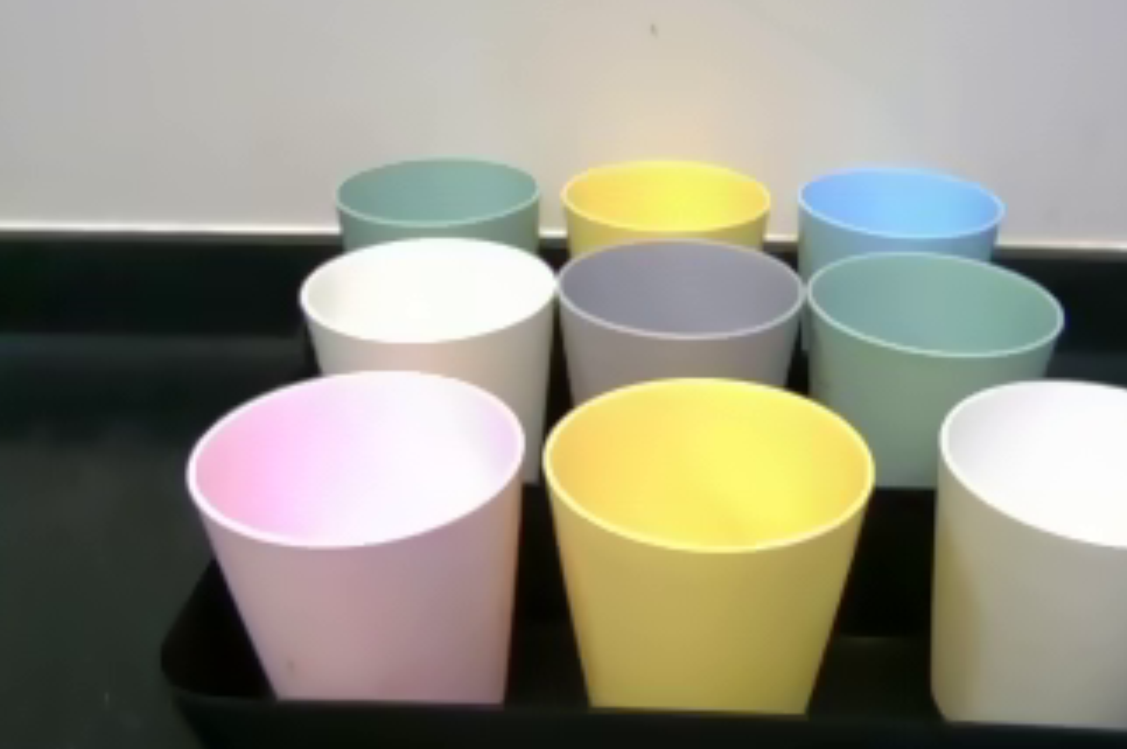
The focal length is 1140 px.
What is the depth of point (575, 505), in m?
0.24
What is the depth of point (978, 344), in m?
0.36
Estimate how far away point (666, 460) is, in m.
0.29
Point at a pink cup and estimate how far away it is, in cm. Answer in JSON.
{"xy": [355, 474], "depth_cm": 28.1}
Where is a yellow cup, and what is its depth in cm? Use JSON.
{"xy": [705, 470], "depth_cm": 29.1}
